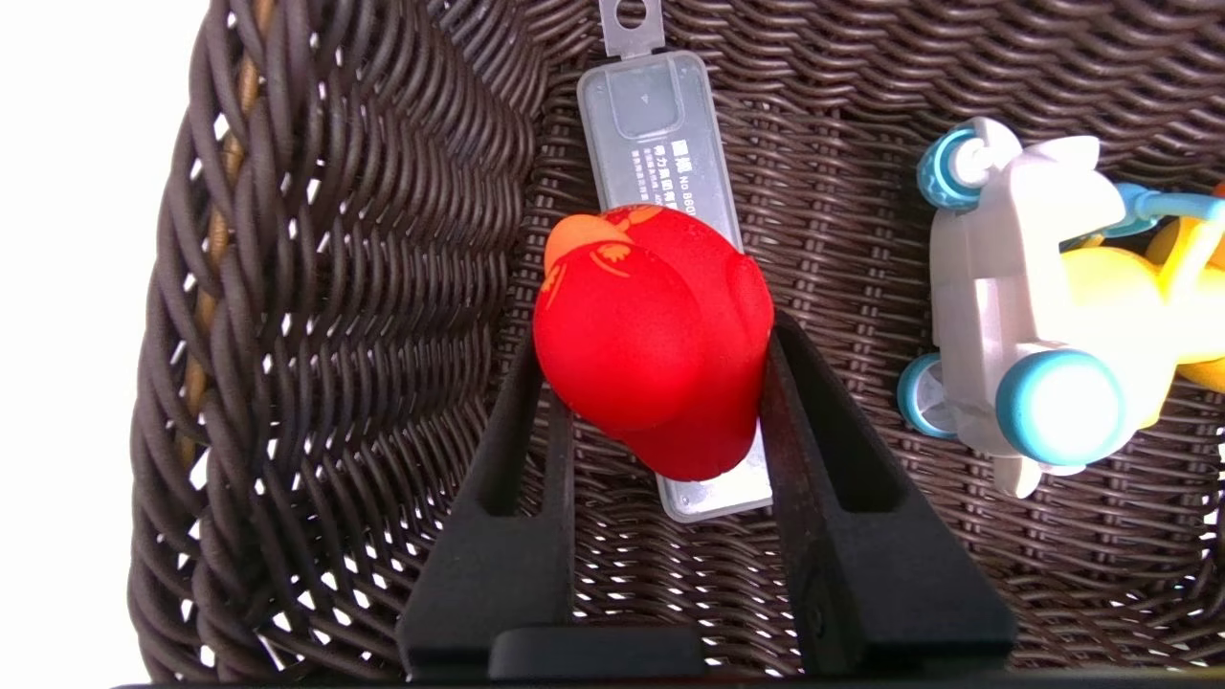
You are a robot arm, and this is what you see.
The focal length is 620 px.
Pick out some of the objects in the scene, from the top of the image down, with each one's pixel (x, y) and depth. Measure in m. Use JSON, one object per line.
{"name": "clear plastic case", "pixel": [650, 122], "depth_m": 0.167}
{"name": "brown wicker basket", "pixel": [361, 201], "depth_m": 0.119}
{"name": "white toy car", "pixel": [1047, 361], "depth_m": 0.133}

